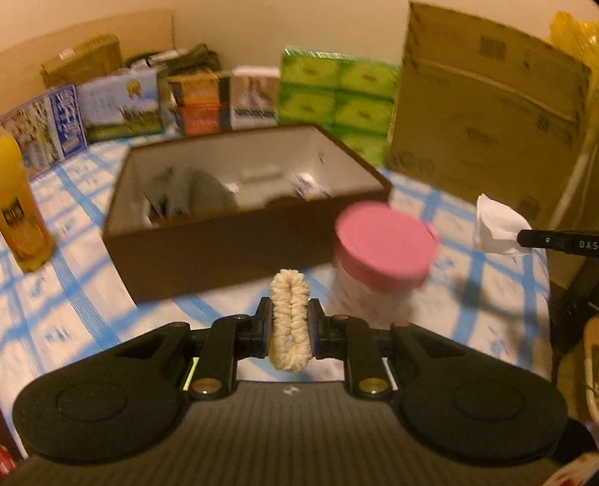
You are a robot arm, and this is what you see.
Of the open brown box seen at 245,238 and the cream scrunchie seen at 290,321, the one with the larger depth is the open brown box.
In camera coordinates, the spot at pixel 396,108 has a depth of 54.0 centimeters.
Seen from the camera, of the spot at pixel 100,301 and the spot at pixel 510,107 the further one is the spot at pixel 510,107.
